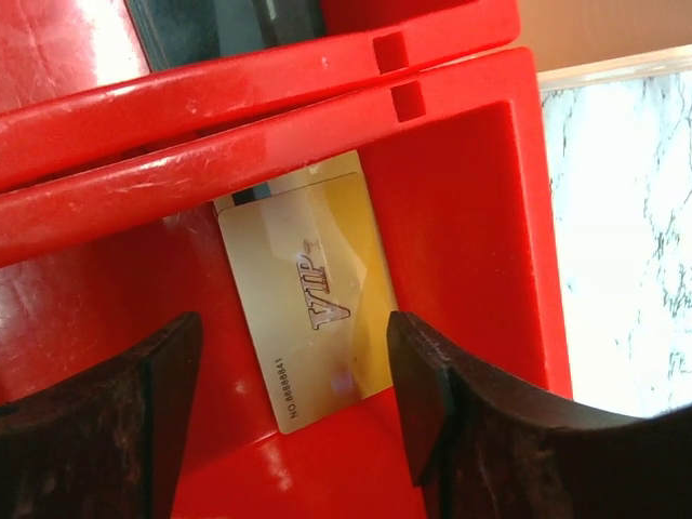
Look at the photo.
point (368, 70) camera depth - 9 centimetres
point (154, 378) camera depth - 10 centimetres
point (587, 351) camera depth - 25 centimetres
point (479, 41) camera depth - 10 centimetres
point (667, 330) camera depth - 28 centimetres
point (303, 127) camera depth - 8 centimetres
